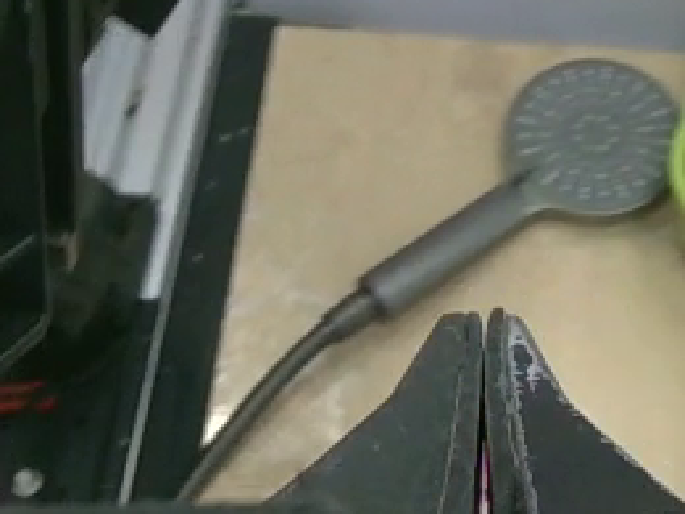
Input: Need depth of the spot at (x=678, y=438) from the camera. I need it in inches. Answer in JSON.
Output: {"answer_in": 23.2}
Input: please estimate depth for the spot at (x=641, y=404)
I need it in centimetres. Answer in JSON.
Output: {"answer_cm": 60.2}
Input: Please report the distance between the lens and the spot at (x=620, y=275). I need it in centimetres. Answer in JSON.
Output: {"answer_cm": 64.4}
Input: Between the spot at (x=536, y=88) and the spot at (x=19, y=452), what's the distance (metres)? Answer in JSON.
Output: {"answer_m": 0.383}
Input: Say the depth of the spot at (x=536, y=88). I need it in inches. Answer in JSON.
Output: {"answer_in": 26.9}
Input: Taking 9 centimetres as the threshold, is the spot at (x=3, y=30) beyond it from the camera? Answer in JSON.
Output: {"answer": true}
